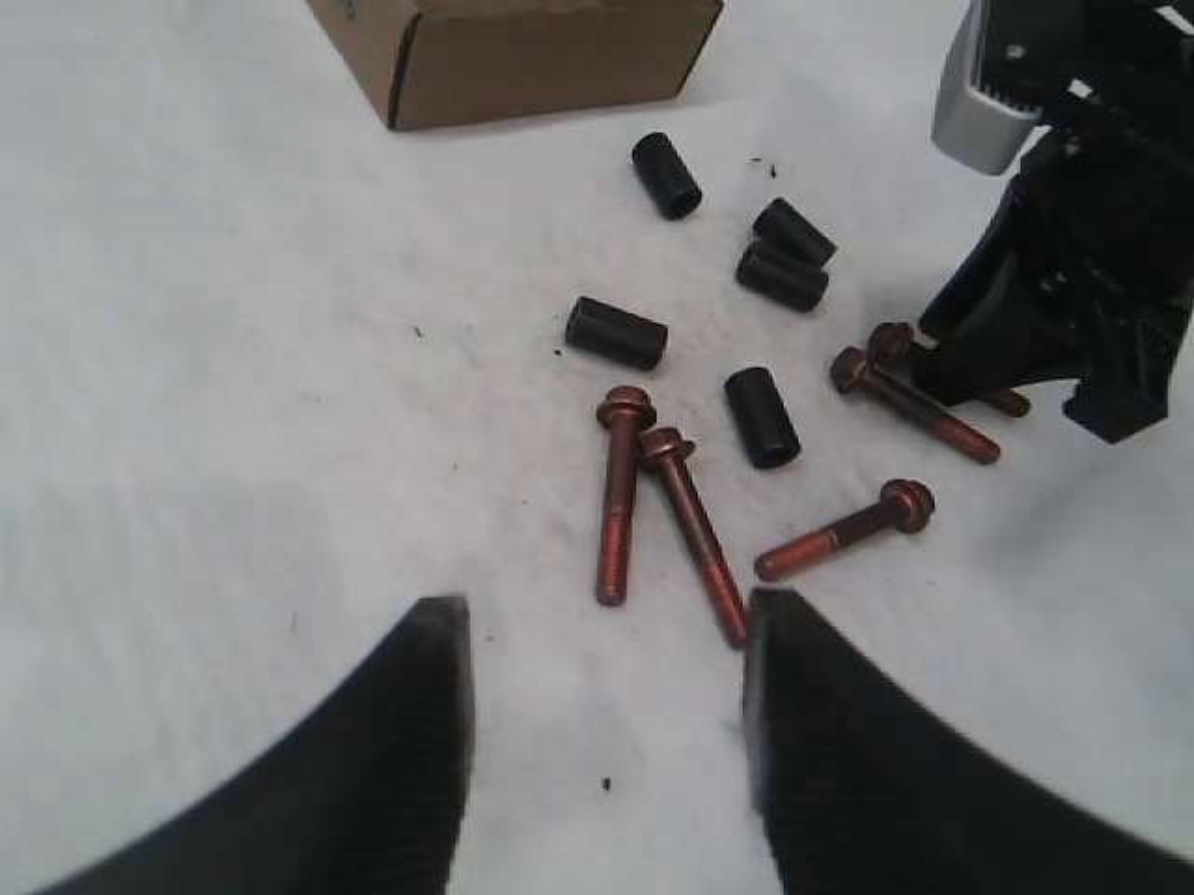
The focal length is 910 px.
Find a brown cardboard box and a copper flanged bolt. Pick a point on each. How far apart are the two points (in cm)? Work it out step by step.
Brown cardboard box: at (433, 64), depth ≈ 34.0 cm
Copper flanged bolt: at (627, 411), depth ≈ 30.8 cm
Difference across the image ≈ 14.6 cm
Depth difference = 34.0 - 30.8 = 3.2 cm
Total distance = √(difference across the image² + depth difference²) = √(14.6² + 3.2²) = 14.9 cm
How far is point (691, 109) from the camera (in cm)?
43.9
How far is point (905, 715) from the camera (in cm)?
8.6
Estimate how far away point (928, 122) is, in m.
0.506
